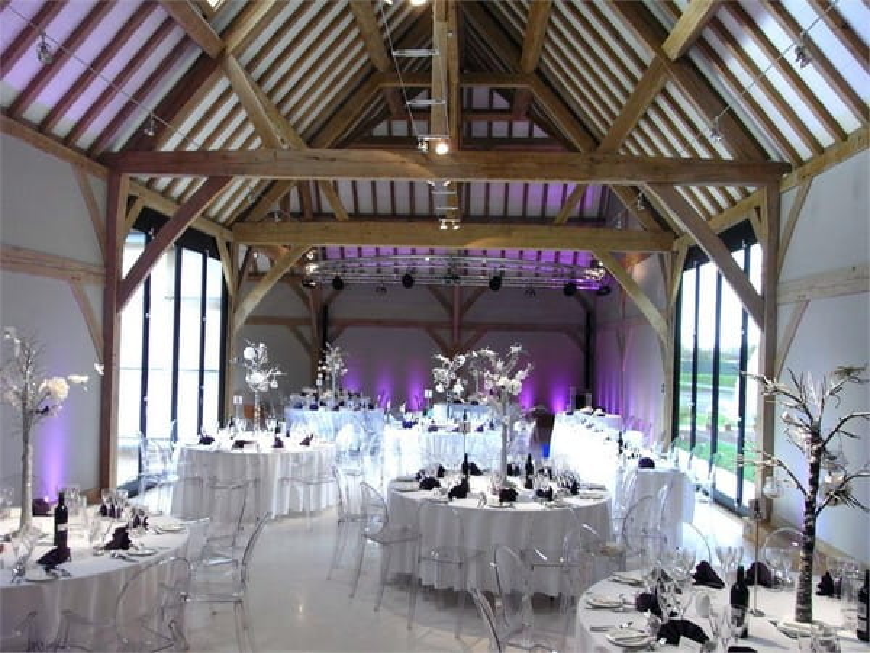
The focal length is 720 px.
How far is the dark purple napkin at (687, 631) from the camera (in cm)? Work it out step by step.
Endpoints: (657, 636), (709, 637)
True size ≈ 22.8 cm
Apparent size = sqrt((709 - 657)^2 + (637 - 636)^2) = 52 px
Depth = focal length * true size / apparent size = 720 * 22.8 / 52 = 315.7 cm
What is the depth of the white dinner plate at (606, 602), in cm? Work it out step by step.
Endpoints: (585, 602), (623, 603)
True size ≈ 19.5 cm
Apparent size = sqrt((623 - 585)^2 + (603 - 602)^2) = 38 px
Depth = focal length * true size / apparent size = 720 * 19.5 / 38 = 369.5 cm
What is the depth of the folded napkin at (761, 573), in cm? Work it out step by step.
Endpoints: (746, 574), (773, 574)
True size ≈ 14.7 cm
Apparent size = 773 - 746 = 27 px
Depth = focal length * true size / apparent size = 720 * 14.7 / 27 = 392.0 cm
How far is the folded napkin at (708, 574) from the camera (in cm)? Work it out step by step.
Endpoints: (692, 582), (724, 582)
True size ≈ 17.4 cm
Apparent size = 724 - 692 = 32 px
Depth = focal length * true size / apparent size = 720 * 17.4 / 32 = 391.5 cm
